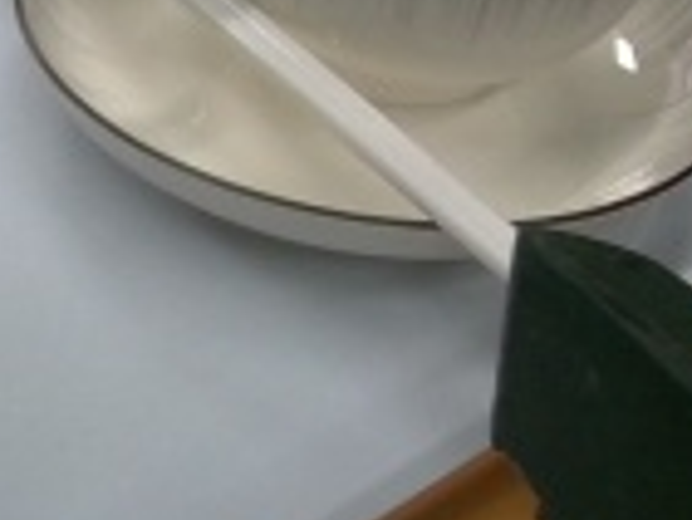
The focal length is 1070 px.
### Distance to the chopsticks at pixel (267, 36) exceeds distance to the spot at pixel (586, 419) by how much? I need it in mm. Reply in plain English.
Behind the spot at pixel (586, 419), at a greater camera distance, sits the chopsticks at pixel (267, 36), by 155 millimeters.

